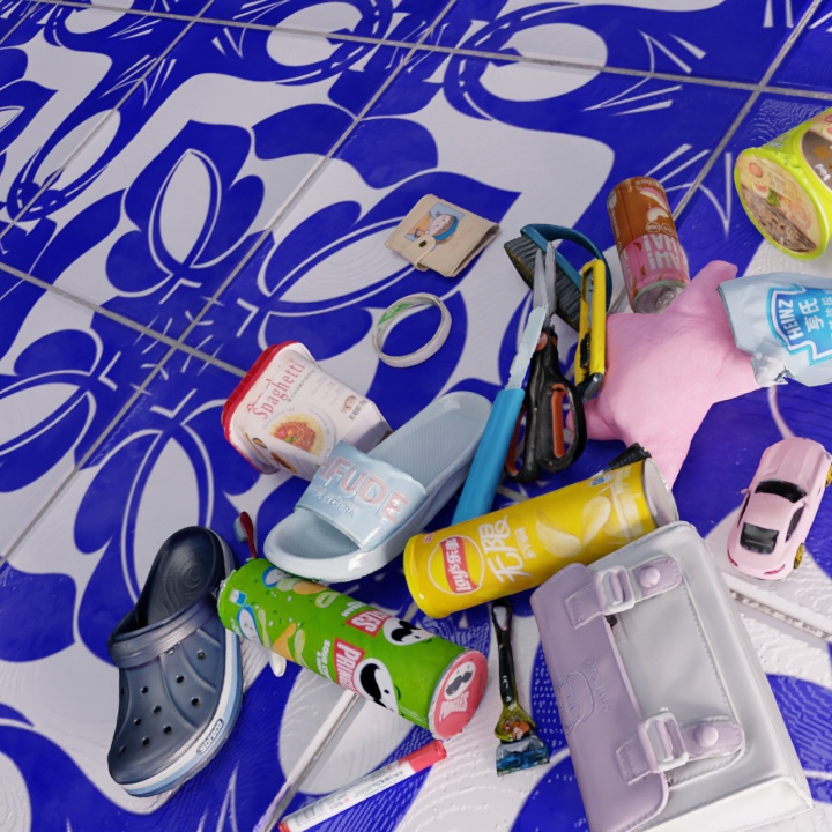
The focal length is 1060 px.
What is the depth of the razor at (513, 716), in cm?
82.1
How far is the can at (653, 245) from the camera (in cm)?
98.0
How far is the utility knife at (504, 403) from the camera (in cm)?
92.4
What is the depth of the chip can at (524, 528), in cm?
83.5
